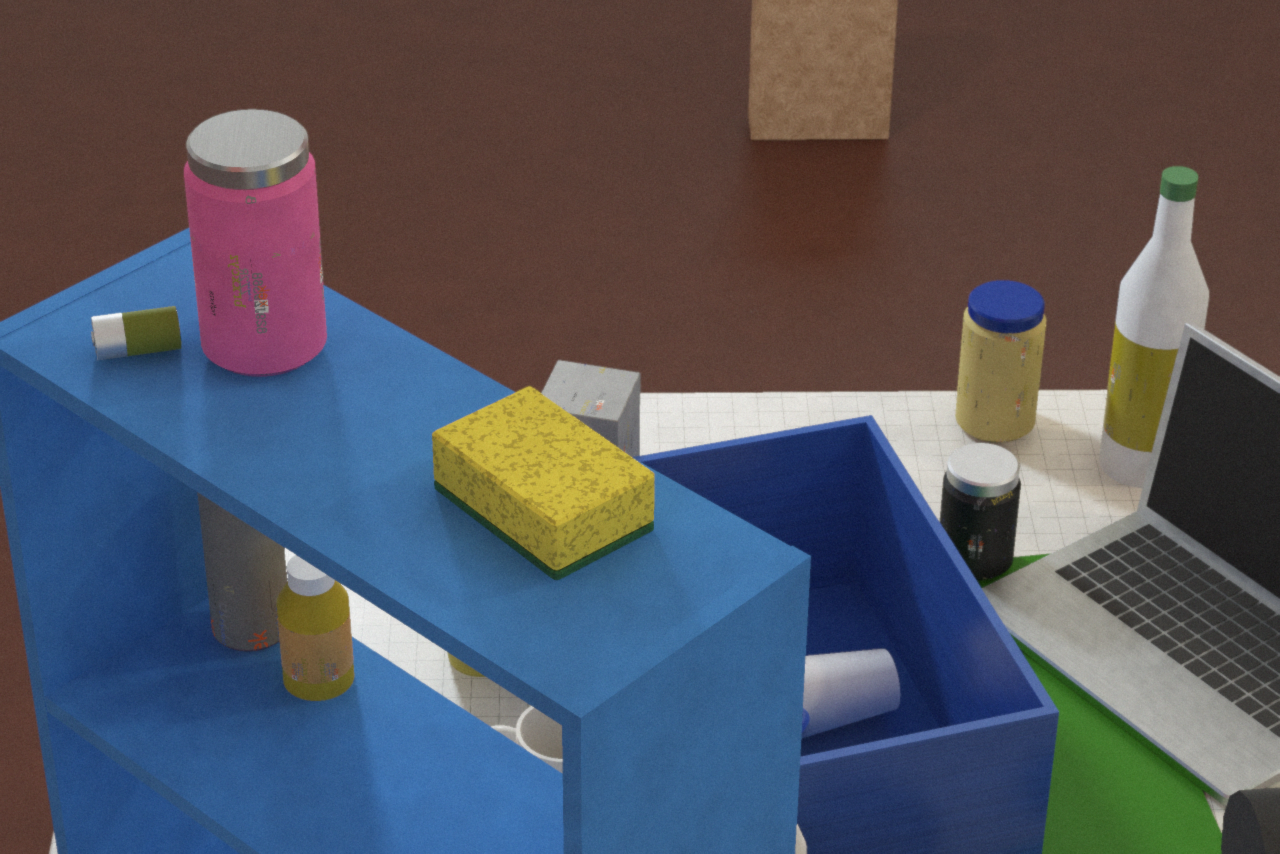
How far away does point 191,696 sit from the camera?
74.38 inches

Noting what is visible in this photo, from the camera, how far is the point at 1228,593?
7.945 ft

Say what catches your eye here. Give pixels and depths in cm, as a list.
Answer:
- sponge (543, 482): 154.9 cm
- battery (136, 333): 169.7 cm

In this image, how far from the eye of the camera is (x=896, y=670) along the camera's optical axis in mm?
2270

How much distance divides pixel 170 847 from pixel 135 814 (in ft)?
0.185

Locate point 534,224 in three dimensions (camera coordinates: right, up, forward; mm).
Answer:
(-159, 304, 4331)

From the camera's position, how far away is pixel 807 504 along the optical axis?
2382 mm

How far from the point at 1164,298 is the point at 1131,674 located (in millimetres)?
334

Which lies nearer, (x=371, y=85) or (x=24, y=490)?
(x=24, y=490)

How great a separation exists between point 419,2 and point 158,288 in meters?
3.197

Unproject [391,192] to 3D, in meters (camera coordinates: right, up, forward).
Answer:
(-0.380, 0.358, 4.403)

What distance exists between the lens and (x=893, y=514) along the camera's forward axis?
91.40 inches

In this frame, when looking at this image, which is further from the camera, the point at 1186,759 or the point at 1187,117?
the point at 1187,117

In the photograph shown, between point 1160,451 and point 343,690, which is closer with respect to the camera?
point 343,690

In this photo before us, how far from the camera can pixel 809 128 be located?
4.521 metres

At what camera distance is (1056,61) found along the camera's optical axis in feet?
15.586

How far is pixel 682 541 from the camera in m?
1.573

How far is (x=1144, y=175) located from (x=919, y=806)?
2.537 m
